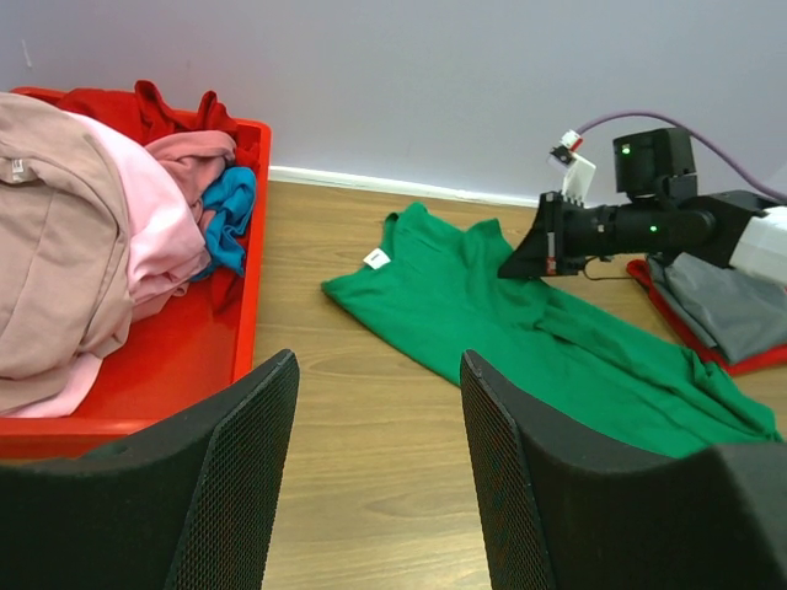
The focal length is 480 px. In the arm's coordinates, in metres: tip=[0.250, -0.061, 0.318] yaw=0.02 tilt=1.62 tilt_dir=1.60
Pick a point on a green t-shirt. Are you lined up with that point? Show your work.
Green t-shirt: at (438, 304)
Where the gripper would land if it went straight down: (292, 588)
Offset right in the image ≈ 0.130 m
Offset up in the image ≈ 0.310 m
Image right, in the arm's axes = (cos(yaw), sin(yaw)) = (cos(0.02), sin(0.02)) = (1.000, 0.020)
Image up, in the arm's axes = (-sin(yaw), cos(yaw)) = (-0.020, 1.000)
Move = offset right * image right + offset up * image up = 0.130 * (1.000, 0.020) + 0.310 * (-0.020, 1.000) = (0.124, 0.313) m
Target = tip + move = (0.250, -0.061) + (0.124, 0.313) = (0.374, 0.252) m
Distance to move = sqrt(0.124^2 + 0.313^2) = 0.337 m
Lined up (within 0.02 m)? 0.337 >= 0.02, so no
